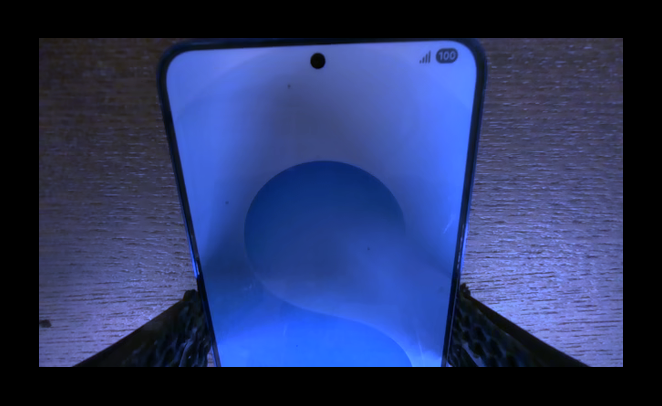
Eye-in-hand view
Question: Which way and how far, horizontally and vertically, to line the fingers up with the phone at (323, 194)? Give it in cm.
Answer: left 0.1 cm, then up 4.2 cm

